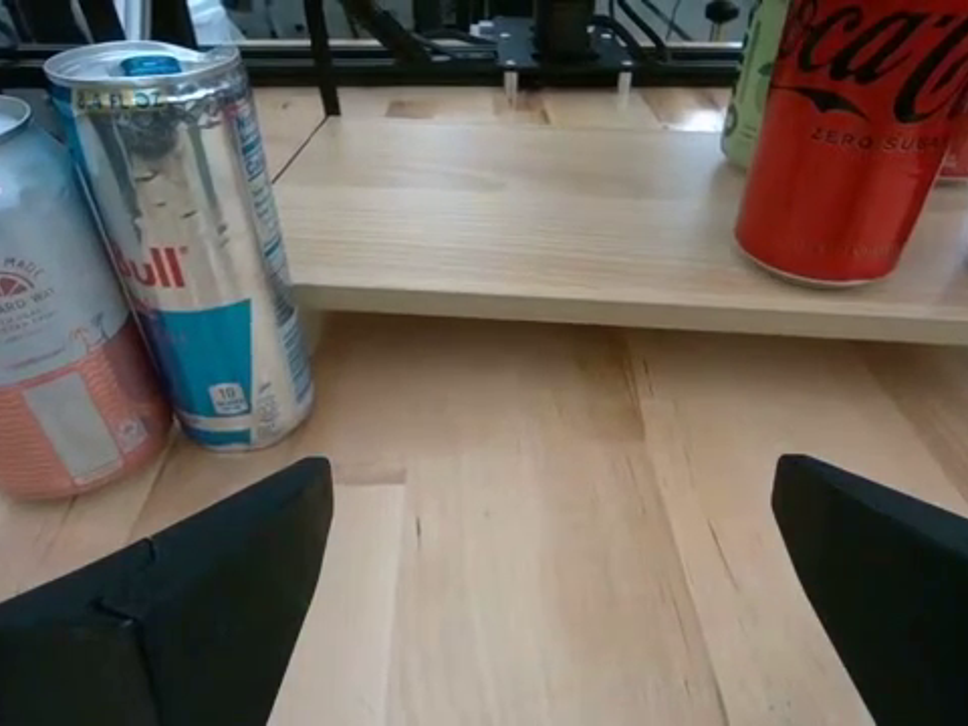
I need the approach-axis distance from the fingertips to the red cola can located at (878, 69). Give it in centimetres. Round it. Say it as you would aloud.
Thirteen centimetres

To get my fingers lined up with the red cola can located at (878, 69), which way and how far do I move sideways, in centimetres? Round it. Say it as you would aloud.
Right by eleven centimetres

